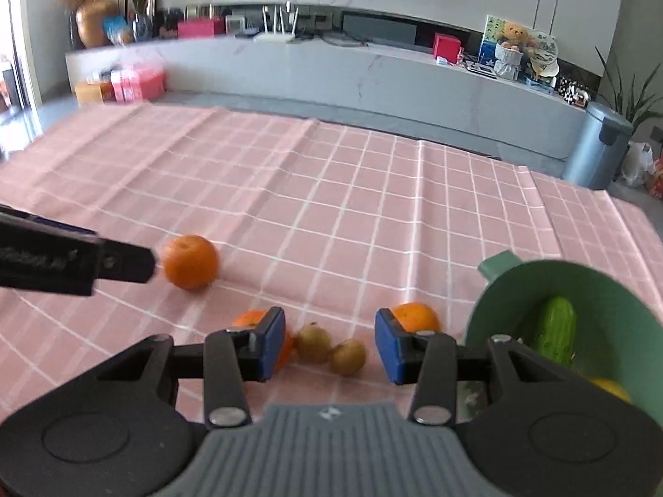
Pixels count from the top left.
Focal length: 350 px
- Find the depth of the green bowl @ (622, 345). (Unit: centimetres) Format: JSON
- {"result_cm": 19.1}
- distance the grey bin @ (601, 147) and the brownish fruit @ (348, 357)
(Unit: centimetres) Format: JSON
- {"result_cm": 146.2}
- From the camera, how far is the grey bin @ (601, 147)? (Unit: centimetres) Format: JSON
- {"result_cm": 108.2}
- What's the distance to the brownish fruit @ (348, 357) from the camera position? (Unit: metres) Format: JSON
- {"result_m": 0.215}
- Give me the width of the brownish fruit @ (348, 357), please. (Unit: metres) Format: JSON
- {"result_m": 0.026}
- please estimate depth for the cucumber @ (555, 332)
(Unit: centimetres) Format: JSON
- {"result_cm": 18.8}
